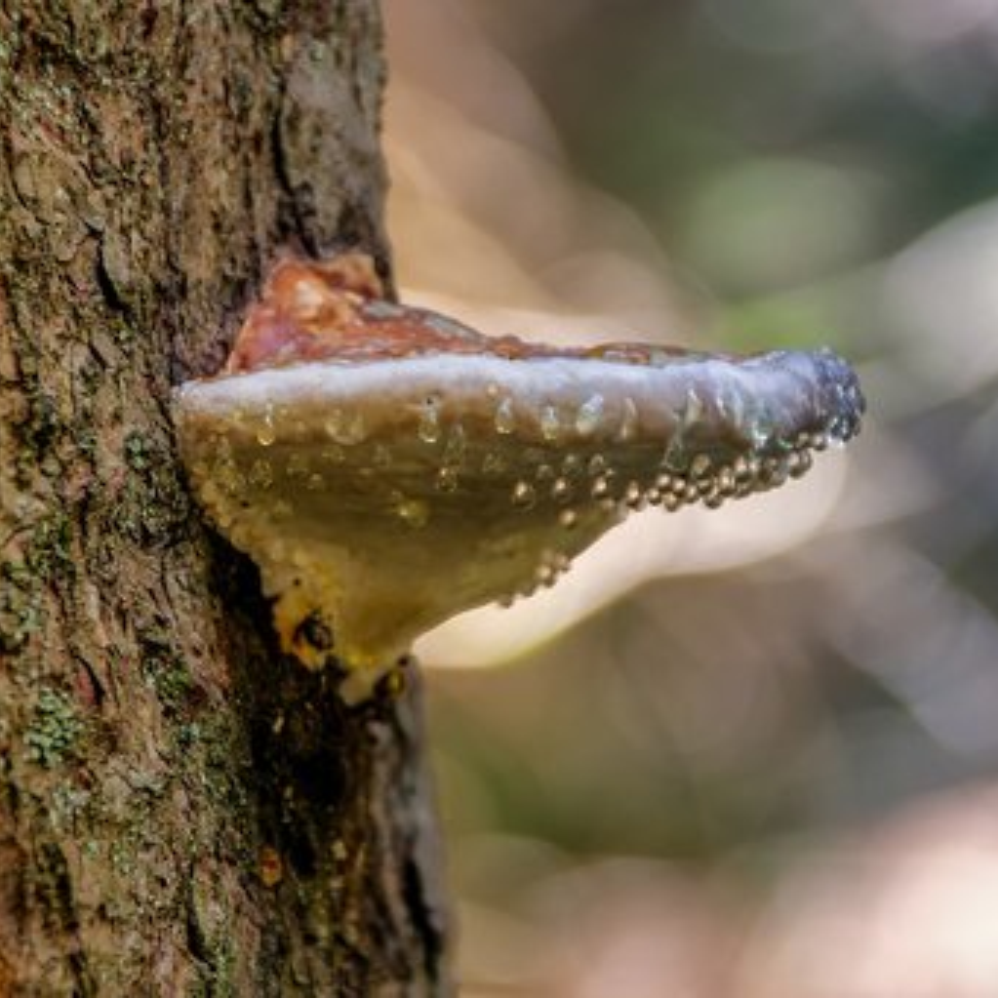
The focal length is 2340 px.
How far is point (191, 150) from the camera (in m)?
0.362
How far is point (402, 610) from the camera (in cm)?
37.1
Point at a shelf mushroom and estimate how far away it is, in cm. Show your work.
Location: (463, 455)
Edge pixels: (194, 478), (861, 414)
Span in the image = √((861 − 194)² + (478 − 414)²) = 670 px
Actual span ≈ 9.5 cm
Distance = focal length × actual span / span in the image = 2340 × 9.5 / 670 = 33.2 cm
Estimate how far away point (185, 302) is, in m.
0.356
